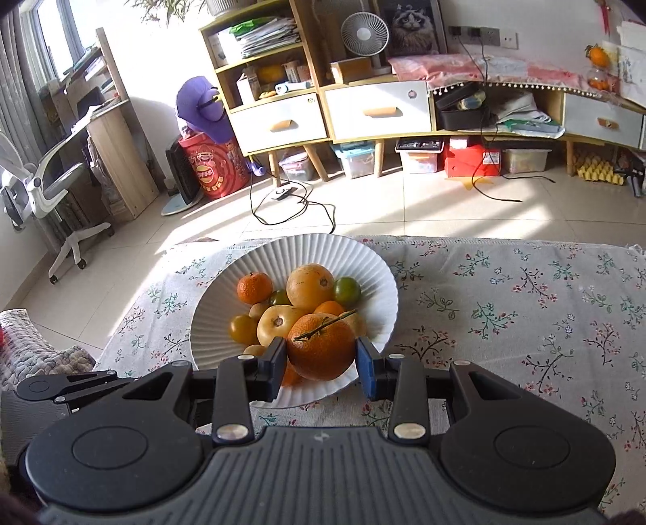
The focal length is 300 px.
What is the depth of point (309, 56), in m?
0.823
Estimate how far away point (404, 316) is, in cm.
28.1
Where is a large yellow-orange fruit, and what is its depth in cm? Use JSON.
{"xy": [310, 283], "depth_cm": 27.8}
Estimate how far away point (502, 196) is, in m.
0.886
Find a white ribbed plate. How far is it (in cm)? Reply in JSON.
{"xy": [344, 256], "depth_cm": 32.2}
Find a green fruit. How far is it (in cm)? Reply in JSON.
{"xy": [346, 288], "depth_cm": 27.5}
